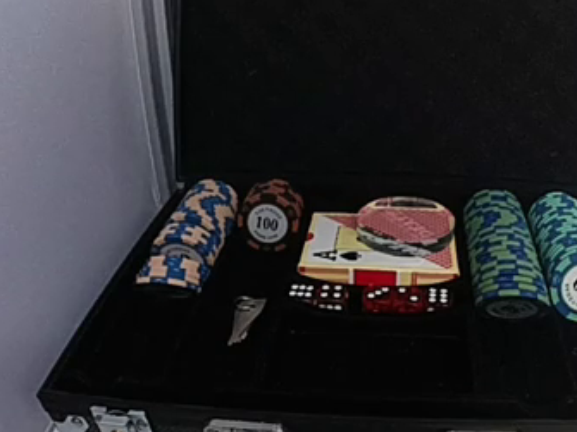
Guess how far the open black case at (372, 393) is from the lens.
25.3 centimeters
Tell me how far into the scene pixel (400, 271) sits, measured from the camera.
31.8 centimeters
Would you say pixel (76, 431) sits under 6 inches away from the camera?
nope
